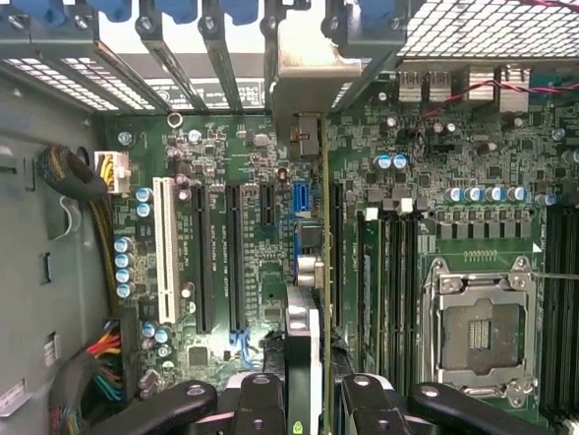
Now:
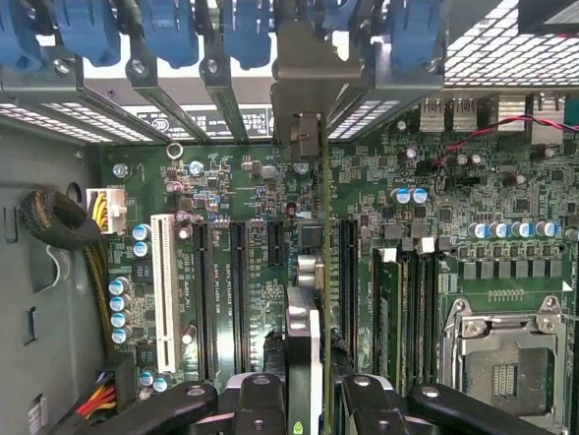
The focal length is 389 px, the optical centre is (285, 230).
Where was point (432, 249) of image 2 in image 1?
[410, 209]
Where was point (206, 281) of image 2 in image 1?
[204, 240]
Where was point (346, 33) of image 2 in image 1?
out of view
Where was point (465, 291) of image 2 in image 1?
[443, 252]
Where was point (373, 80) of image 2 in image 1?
[345, 36]
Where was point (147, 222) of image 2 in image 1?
[150, 185]
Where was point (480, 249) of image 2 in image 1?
[456, 212]
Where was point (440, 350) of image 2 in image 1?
[420, 307]
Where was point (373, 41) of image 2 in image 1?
[345, 3]
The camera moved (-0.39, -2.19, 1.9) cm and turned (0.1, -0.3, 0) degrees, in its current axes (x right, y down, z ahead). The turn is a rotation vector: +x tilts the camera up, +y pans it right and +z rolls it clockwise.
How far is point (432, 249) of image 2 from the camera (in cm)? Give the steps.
In image 1: (410, 209)
Lens distortion: small
Without the rotation = (410, 209) rotated by (-0.1, 0.3, 0) degrees = (412, 210)
Shift in y = 210 - 249 = -39 px
Pixels from centre = 210 - 230 = -20 px
Depth = (focal length × move down - pixels from centre × move ahead) / shift = (389 × (-2.19) - (-20) × 1.9) / (-39) = (-851.91 - (-38)) / (-39) = -813.91 / (-39) = 20.9 cm
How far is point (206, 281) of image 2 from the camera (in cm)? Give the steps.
In image 1: (204, 240)
Lens distortion: small
Without the rotation = (204, 240) rotated by (-0.1, 0.3, 0) degrees = (206, 241)
Shift in y = 241 - 281 = -40 px
Pixels from centre = 241 - 230 = 11 px
Depth = (focal length × move down - pixels from centre × move ahead) / shift = (389 × (-2.19) - 11 × 1.9) / (-40) = (-851.91 - 20.9) / (-40) = -872.81 / (-40) = 21.8 cm
